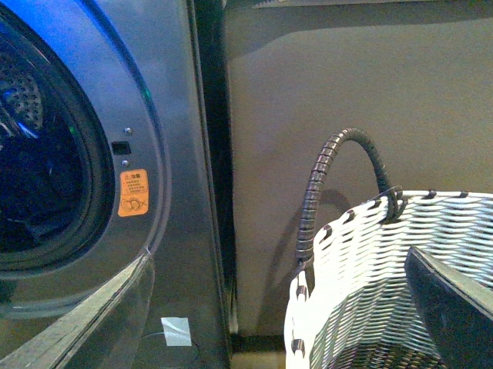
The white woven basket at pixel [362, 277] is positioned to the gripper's right.
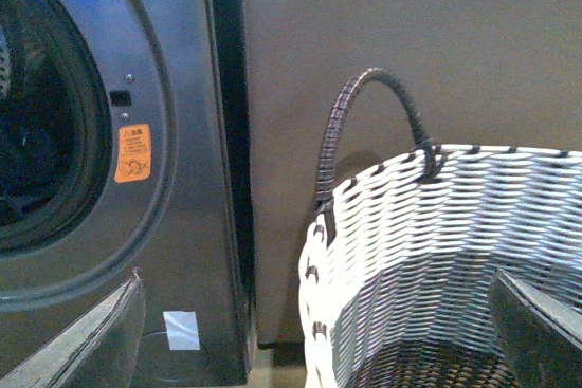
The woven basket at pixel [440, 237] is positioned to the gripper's right.
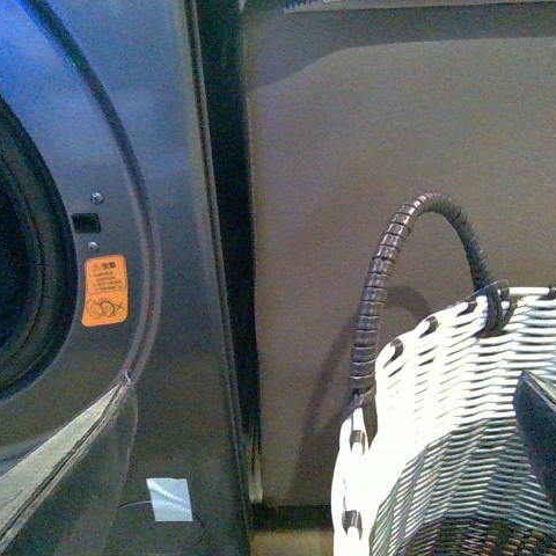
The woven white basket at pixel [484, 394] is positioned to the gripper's right.
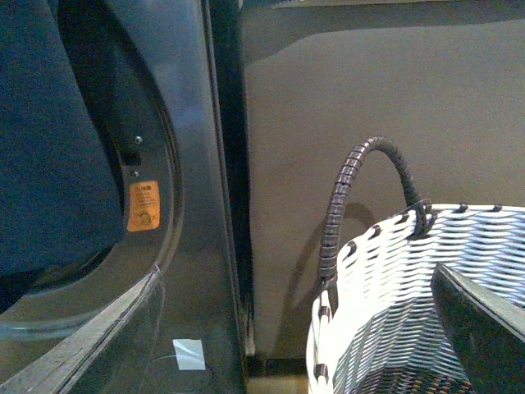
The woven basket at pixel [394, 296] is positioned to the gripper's right.
